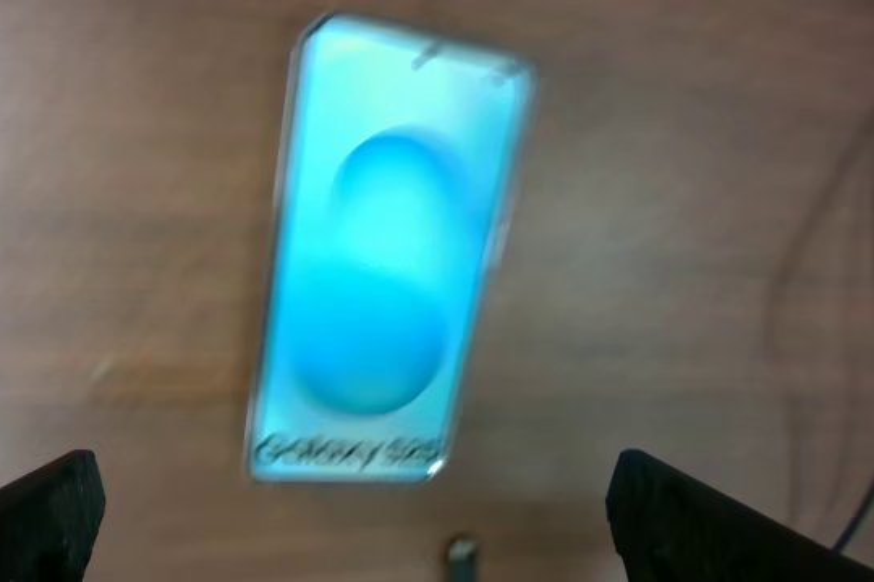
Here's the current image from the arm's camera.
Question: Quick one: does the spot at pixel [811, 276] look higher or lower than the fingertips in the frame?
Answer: Higher.

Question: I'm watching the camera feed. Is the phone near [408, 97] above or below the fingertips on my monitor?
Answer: Above.

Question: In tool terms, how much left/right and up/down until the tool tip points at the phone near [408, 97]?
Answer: 15 millimeters to the right and 56 millimeters up.

